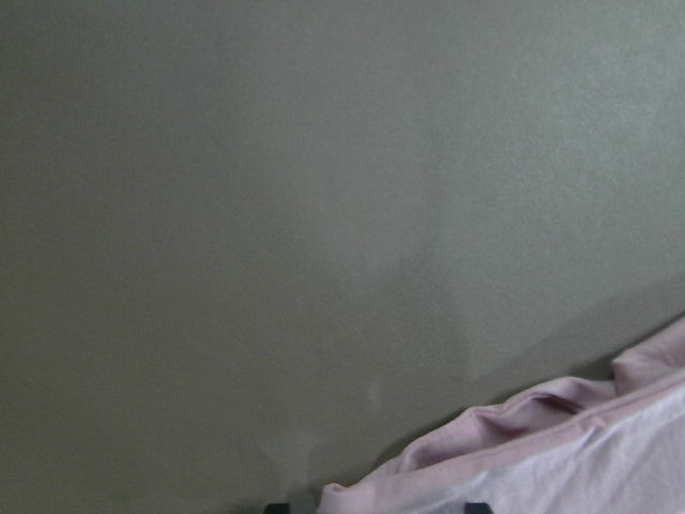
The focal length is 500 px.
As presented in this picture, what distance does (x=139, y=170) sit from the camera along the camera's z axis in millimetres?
150

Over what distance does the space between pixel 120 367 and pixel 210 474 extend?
0.04 m

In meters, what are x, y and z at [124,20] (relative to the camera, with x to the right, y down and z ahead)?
(-0.066, -0.072, 0.150)

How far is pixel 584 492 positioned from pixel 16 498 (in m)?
0.17

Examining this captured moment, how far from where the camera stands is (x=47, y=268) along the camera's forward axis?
0.478 ft

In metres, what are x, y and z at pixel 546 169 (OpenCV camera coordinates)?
(0.071, -0.031, 0.173)

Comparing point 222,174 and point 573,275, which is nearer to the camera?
point 222,174

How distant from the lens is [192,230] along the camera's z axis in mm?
153

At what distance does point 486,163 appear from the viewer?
0.17 meters

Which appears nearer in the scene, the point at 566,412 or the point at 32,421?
the point at 32,421

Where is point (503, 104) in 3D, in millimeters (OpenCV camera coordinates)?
(55, -53, 170)

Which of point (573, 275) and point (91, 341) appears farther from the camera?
point (573, 275)

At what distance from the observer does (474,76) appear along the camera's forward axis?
169 mm

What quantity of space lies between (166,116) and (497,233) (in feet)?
0.37

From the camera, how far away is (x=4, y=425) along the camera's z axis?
143mm

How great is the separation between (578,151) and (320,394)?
122mm

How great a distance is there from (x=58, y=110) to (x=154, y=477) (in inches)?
4.45

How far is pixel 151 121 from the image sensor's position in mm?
151

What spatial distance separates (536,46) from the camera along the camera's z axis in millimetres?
173

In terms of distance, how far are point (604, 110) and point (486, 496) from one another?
0.14 m

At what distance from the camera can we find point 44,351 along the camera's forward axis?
5.72 inches
